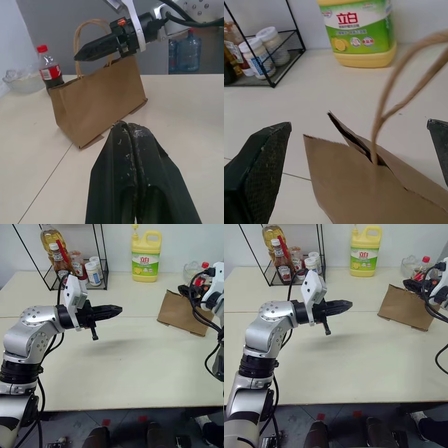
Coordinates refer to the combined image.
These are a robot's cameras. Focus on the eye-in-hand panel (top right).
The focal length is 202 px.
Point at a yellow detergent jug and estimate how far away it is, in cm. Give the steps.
Position in the image: (357, 25)
Edge pixels: (326, 29), (392, 23)
Span in pixels = √((392 − 326)² + (29 − 23)²) = 66 px
Actual span ≈ 14.2 cm
Depth = focal length × actual span ÷ span in pixels = 202 × 14.2 ÷ 66 = 43.5 cm
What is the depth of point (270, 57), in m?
0.532
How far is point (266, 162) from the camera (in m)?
0.072
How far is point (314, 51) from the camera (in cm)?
61.6
